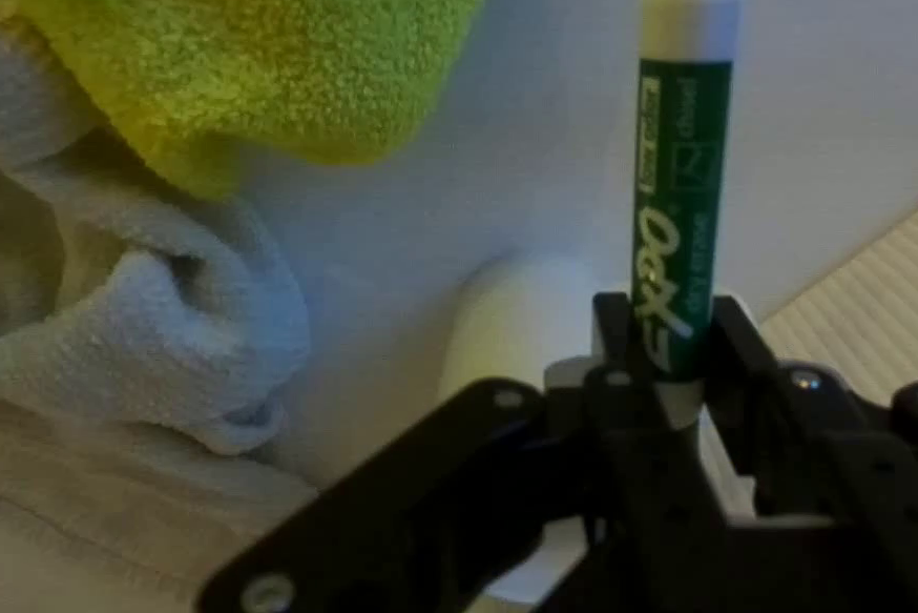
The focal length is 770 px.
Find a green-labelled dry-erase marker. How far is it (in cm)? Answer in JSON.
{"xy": [684, 150], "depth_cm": 13.5}
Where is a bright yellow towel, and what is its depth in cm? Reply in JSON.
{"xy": [285, 2], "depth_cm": 18.5}
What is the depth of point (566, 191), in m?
0.291
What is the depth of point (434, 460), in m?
0.105
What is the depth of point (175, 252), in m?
0.236
